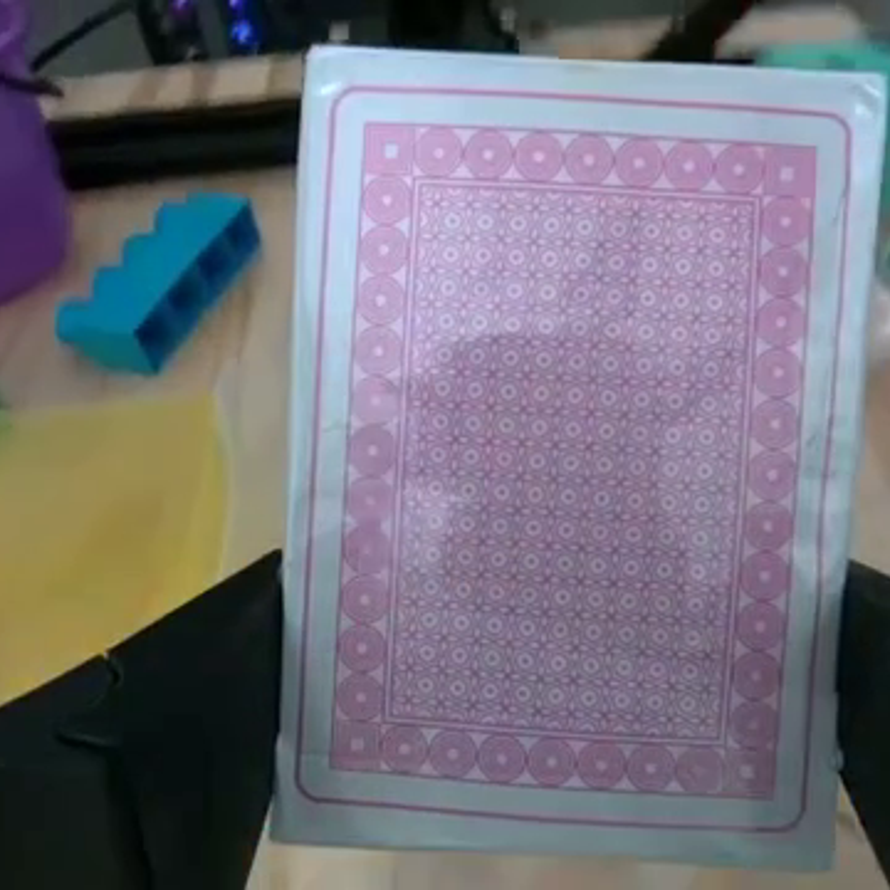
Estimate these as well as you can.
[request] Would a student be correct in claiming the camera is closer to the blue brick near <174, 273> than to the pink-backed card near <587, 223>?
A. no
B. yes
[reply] A
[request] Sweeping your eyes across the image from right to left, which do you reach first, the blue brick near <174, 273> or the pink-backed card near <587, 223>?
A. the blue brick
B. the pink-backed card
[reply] B
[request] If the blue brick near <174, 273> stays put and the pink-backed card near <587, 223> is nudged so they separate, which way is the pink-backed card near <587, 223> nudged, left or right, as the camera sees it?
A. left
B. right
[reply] B
